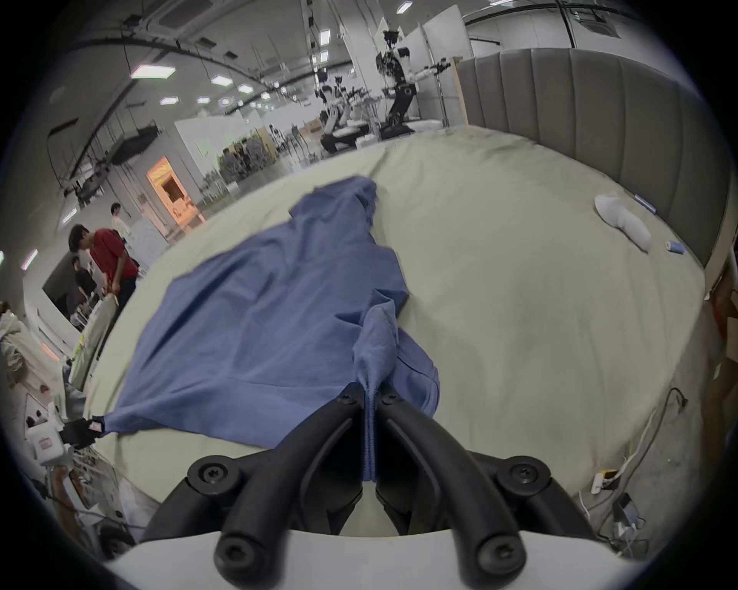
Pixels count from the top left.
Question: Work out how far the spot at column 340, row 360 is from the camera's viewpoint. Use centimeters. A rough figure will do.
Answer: approx. 18 cm

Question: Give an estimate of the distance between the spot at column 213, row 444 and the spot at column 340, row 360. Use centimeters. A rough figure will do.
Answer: approx. 17 cm

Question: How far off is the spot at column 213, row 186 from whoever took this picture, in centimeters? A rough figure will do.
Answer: approx. 468 cm

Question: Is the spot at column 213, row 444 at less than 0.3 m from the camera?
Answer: yes

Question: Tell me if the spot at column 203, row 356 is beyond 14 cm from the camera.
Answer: yes

